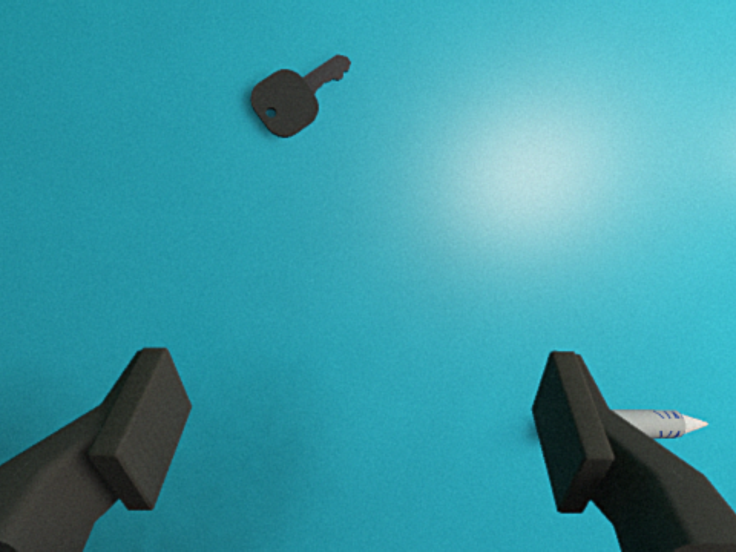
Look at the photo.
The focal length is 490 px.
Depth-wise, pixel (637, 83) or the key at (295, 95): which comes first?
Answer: Should be the key at (295, 95).
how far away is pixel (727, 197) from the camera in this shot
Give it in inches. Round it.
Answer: Roughly 10 inches.
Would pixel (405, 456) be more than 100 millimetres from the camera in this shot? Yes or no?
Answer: yes
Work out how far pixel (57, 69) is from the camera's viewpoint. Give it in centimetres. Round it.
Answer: Depth: 18 centimetres.
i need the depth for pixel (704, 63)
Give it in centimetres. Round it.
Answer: 24 centimetres or so.
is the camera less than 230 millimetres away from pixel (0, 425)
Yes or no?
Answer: yes
